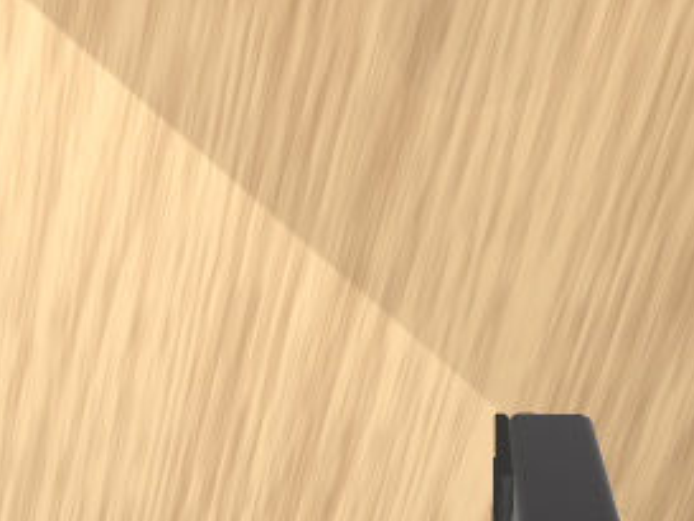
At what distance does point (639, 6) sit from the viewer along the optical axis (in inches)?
19.76

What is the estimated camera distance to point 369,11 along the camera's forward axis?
0.493m

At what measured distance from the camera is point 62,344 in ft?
1.772

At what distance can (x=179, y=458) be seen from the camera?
0.569m

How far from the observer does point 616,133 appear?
0.524 meters

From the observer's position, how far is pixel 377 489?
586mm
